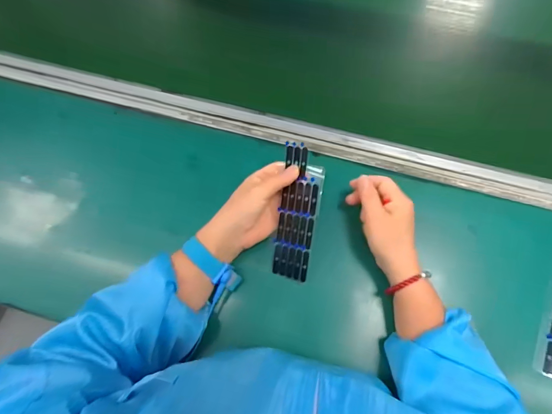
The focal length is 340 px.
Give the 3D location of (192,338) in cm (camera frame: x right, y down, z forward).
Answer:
(-8.9, 14.2, 37.6)

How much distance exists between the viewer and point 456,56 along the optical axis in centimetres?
77.4

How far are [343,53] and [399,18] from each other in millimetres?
144

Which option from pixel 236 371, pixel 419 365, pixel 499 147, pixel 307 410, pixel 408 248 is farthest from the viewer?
pixel 499 147

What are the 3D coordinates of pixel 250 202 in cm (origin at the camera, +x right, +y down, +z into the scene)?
(-2.9, -0.5, 39.6)

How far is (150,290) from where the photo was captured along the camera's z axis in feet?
1.166

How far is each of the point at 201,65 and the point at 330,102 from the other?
12.29 inches

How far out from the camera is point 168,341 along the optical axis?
35.7cm

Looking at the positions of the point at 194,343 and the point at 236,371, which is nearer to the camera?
the point at 236,371

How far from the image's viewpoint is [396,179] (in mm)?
454

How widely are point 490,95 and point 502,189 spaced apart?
0.461 m

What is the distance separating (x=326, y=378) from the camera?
277mm

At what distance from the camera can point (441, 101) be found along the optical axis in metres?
0.824

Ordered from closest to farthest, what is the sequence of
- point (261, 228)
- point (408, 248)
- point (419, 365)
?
point (419, 365) → point (408, 248) → point (261, 228)

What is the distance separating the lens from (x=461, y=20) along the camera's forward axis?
74.0cm

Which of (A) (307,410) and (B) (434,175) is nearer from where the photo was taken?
(A) (307,410)

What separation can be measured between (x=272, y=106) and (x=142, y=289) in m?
0.563

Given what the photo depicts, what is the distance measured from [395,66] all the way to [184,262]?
2.319 ft

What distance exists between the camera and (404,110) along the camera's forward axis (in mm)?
859

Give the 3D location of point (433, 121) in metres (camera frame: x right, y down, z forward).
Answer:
(0.399, -0.217, 0.847)

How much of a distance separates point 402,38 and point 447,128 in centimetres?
24.3

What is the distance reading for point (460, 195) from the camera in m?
0.438

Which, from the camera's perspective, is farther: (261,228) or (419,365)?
(261,228)
